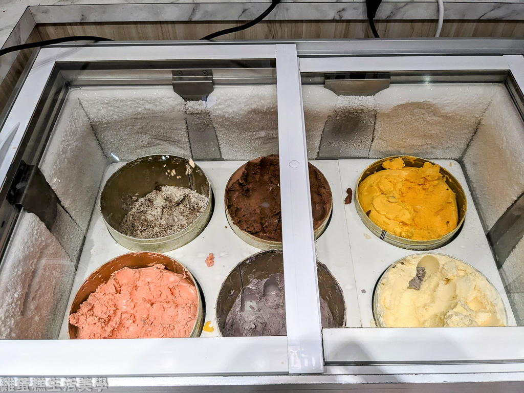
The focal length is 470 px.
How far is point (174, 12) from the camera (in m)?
0.996
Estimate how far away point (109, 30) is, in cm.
104.6
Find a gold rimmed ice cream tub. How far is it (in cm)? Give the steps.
Position in the image: (134, 264)
Edges: (82, 284), (196, 280)
Size in the image = √((196 - 82)² + (284 - 280)²) = 114 px
Real size ≈ 21.6 cm
Depth = focal length × real size / size in the image = 470 × 21.6 / 114 = 89.1 cm
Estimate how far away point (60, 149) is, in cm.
88.1
